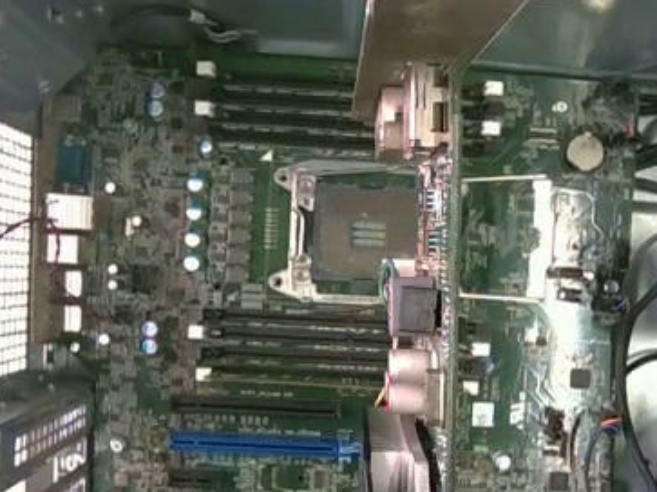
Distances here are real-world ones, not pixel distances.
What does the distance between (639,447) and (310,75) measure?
0.275 m

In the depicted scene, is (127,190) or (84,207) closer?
(84,207)

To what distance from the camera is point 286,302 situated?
0.382m

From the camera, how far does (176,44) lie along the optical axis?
38.4 cm

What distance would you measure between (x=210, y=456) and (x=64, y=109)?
0.632ft

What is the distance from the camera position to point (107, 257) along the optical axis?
15.11 inches

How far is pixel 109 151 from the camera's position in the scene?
38.9 cm

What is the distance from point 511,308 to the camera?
14.95 inches

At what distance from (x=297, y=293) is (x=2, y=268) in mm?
142

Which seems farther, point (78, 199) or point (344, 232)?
point (344, 232)

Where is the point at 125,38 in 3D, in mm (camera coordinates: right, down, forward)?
(-101, -103, 375)

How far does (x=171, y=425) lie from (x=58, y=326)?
7.8 cm

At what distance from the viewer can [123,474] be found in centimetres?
38.2

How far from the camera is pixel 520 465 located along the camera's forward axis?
0.376m

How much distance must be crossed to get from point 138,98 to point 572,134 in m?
0.231

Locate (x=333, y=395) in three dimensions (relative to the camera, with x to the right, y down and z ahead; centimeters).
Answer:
(0.3, 8.0, 37.8)

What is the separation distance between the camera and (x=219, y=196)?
1.266ft

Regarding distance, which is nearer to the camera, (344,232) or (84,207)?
(84,207)

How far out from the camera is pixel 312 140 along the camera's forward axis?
0.385 m

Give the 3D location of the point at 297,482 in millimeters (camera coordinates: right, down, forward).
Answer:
(-17, 129, 379)

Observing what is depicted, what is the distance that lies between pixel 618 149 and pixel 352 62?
0.150m
